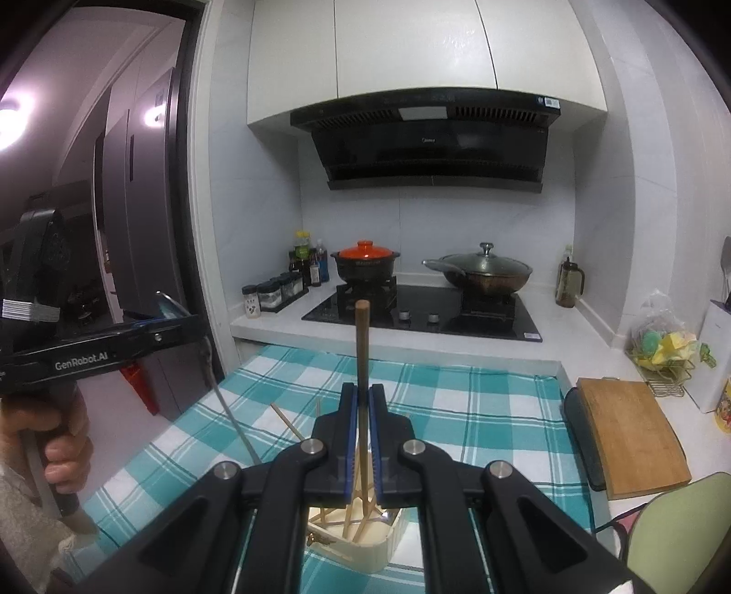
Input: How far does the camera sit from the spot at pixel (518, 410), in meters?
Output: 0.515 m
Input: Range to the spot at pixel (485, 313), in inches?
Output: 33.0 in
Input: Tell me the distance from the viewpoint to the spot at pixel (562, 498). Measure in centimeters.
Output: 29.6 cm
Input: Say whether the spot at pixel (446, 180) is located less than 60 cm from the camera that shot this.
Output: No
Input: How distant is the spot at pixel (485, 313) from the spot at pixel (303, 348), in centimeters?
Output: 58.1 cm
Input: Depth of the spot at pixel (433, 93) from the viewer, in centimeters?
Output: 61.5 cm
